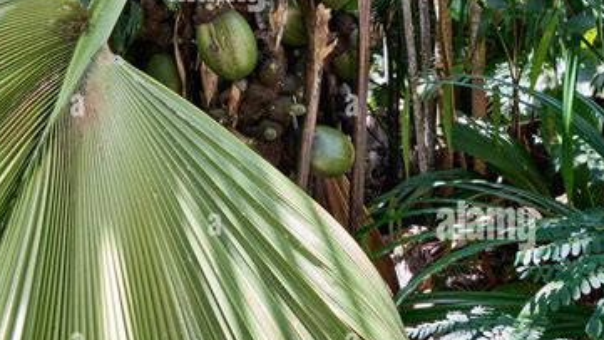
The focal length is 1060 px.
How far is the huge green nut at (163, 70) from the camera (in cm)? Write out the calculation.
Edge pixels: (145, 65), (182, 88)
True span ≈ 7.4 cm
Span in pixels = √((182 - 145)² + (88 - 65)²) = 44 px
Depth = focal length × true span / span in pixels = 1060 × 7.4 / 44 = 178.3 cm
